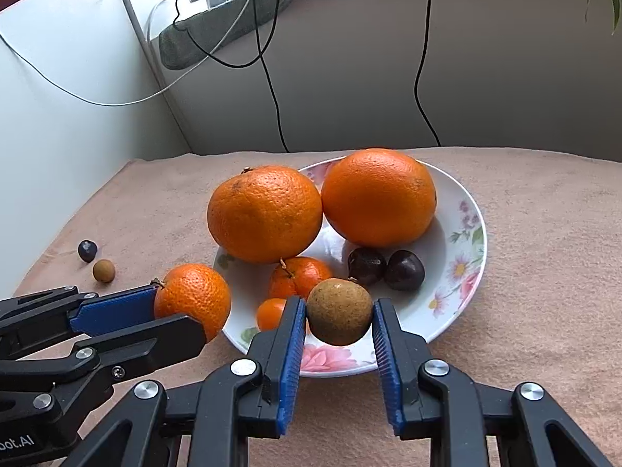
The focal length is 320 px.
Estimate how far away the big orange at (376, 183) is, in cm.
19.2
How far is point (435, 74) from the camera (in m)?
0.359
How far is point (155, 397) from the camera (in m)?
0.061
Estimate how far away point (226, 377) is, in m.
0.072
